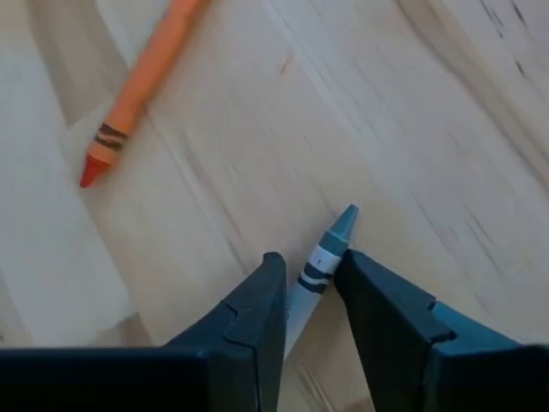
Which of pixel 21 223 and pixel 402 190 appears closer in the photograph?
pixel 402 190

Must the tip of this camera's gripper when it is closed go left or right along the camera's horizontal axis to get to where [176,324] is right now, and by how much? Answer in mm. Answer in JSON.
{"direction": "left", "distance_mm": 41}

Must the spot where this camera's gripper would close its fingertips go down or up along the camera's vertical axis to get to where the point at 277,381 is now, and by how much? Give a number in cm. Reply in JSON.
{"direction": "down", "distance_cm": 2.2}

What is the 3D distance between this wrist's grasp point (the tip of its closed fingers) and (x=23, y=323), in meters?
0.09

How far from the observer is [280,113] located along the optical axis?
0.10 meters

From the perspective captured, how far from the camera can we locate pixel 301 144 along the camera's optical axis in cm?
9.5

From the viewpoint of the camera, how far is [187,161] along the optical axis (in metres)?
0.10

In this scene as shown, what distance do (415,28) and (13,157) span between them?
12.0 cm

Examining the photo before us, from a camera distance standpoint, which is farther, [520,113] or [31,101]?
[31,101]

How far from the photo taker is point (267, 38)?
97 mm

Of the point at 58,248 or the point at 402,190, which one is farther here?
the point at 58,248

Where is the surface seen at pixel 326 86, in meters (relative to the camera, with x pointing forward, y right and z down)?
(0.094, 0.013, -0.030)

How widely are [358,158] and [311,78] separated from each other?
0.078ft

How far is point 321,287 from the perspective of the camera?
0.301 ft

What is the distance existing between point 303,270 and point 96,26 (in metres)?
0.09

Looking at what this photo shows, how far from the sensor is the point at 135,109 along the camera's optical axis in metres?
0.10

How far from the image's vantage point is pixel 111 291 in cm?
10.7

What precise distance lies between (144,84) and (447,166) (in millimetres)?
82

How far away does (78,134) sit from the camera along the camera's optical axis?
109 millimetres

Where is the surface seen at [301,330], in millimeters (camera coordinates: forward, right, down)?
(93, 7, 31)

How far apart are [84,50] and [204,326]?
90 mm

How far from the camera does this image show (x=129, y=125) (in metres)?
0.10

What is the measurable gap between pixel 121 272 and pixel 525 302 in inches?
4.12

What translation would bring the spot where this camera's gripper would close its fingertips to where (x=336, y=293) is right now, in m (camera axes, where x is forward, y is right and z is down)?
(-0.014, 0.002, 0.004)

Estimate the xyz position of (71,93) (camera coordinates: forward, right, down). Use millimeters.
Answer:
(110, -59, -33)
